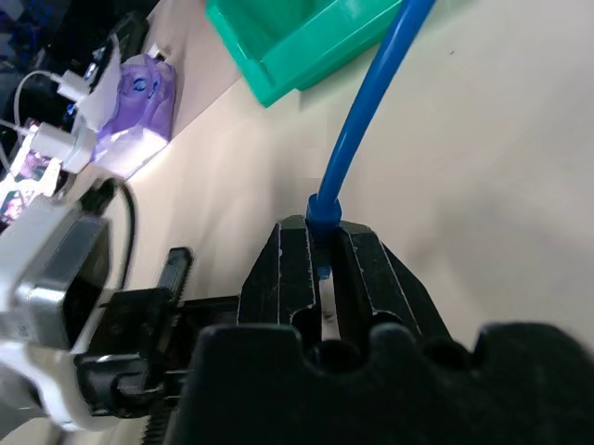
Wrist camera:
[request] Give the depth of the point at 250,65 relative to the camera.
A. 72.0 cm
B. 33.2 cm
C. 22.5 cm
D. 48.9 cm
[reply] C.
[request] Find the depth of the point at 433,313.
A. 6.9 cm
B. 4.1 cm
[reply] A.
[request] Distance, the point at 368,410 to the point at 486,204?
A. 11.7 cm
B. 6.3 cm
C. 21.8 cm
D. 40.7 cm
[reply] A.
[request] Guess how far the point at 355,284 is from the lens.
A. 3.7 cm
B. 7.4 cm
[reply] B.
[request] How far back from the lens is the point at 368,410?
A. 8.2 cm
B. 4.9 cm
[reply] B.
[request] How far from the camera would you say the point at 486,204 is?
A. 14.0 cm
B. 48.1 cm
C. 26.0 cm
D. 89.1 cm
[reply] A.
[request] Distance of the point at 78,371 from the lens?
A. 8.5 cm
B. 4.9 cm
C. 2.8 cm
D. 14.8 cm
[reply] D.
